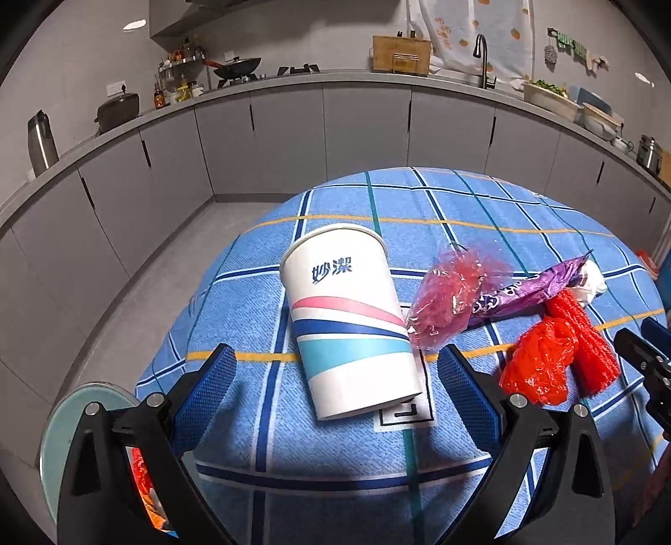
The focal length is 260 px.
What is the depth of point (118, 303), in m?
0.95
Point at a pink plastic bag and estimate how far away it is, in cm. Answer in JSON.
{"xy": [449, 298], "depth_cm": 13.2}
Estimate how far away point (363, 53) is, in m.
1.24
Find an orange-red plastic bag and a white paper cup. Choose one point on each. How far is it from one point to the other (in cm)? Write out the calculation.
Orange-red plastic bag: at (541, 361), depth ≈ 10.6 cm
White paper cup: at (348, 319), depth ≈ 11.0 cm
Gap in the image plane ≈ 11.5 cm
Depth gap = 11.0 - 10.6 = 0.4 cm
Distance = sqrt(gap in the image plane^2 + depth gap^2) = sqrt(11.5^2 + 0.4^2) = 11.5 cm
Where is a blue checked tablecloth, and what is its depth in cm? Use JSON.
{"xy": [461, 201], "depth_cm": 30.9}
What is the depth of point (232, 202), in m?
1.64
